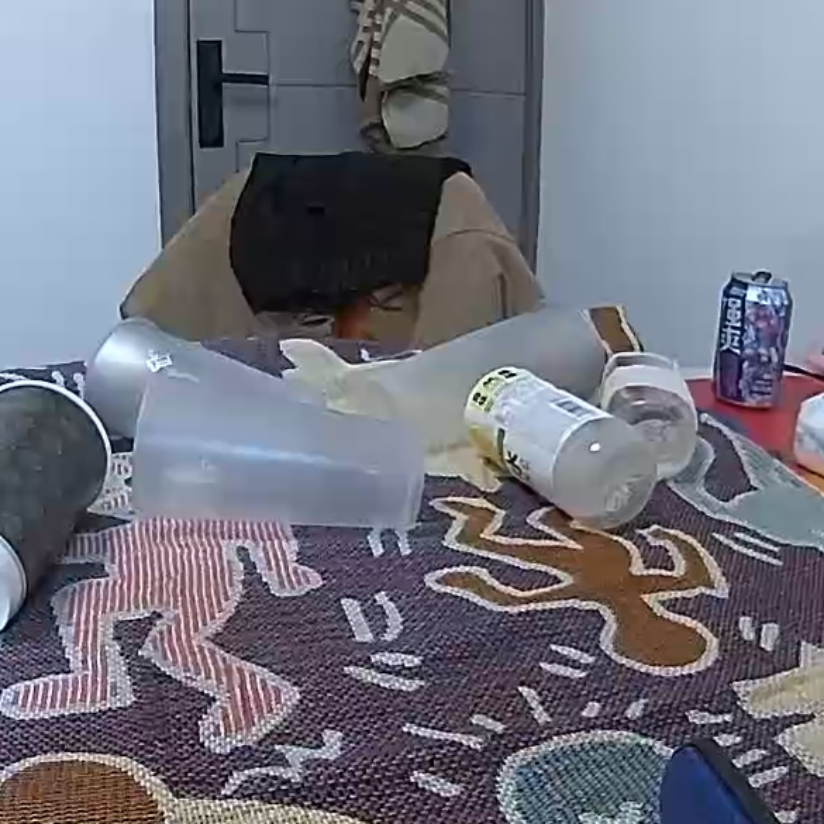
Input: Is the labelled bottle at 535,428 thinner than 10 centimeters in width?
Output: yes
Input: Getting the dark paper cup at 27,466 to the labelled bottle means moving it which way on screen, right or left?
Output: right
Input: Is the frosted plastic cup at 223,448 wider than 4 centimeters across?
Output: yes
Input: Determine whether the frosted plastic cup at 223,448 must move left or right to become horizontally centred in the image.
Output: right
